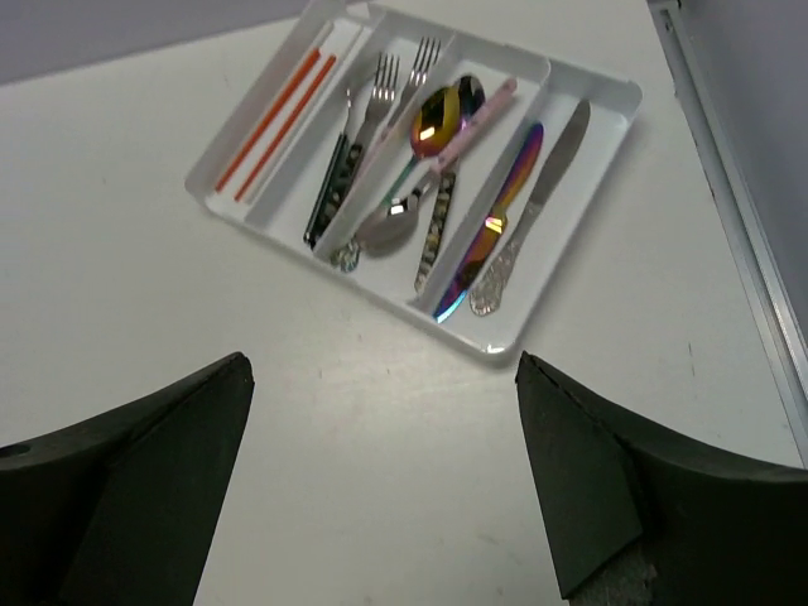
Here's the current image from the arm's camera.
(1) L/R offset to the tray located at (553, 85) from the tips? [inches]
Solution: 5.7 in to the right
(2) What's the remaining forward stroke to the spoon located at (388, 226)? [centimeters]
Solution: 25.3 cm
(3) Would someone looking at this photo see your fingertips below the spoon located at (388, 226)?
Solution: yes
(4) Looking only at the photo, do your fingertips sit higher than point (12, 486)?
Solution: yes
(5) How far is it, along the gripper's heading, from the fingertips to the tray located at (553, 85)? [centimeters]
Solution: 37.5 cm
